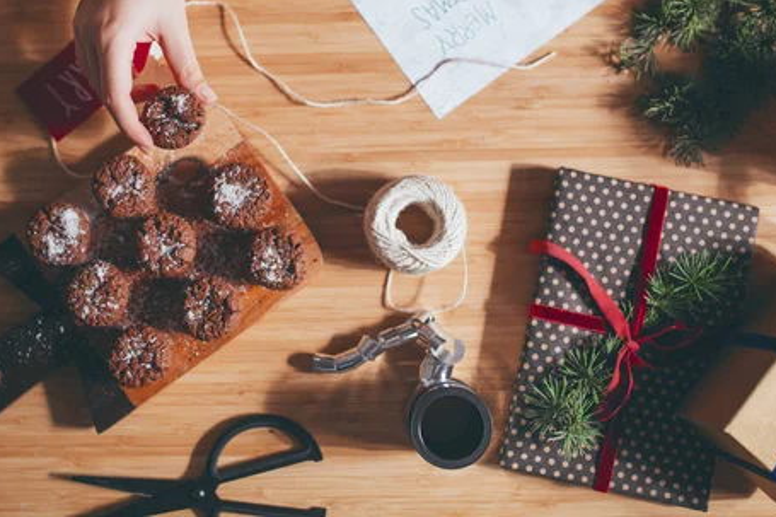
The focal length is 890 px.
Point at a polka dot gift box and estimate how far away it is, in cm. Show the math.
Location: (609, 302)
Endpoints: (613, 490), (637, 183)
Span in the image = √((637 - 613)² + (490 - 183)²) = 308 px
Real span ≈ 22.1 cm
Distance = focal length · real span / span in the image = 890 · 22.1 / 308 = 63.9 cm
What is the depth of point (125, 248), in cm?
65.2
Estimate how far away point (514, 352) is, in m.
0.655
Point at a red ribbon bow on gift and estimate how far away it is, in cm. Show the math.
Location: (619, 326)
Endpoints: (606, 490), (657, 186)
Span in the image = √((657 - 606)² + (490 - 186)²) = 308 px
Real span ≈ 21.9 cm
Distance = focal length · real span / span in the image = 890 · 21.9 / 308 = 63.3 cm
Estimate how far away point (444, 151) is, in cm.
66.3
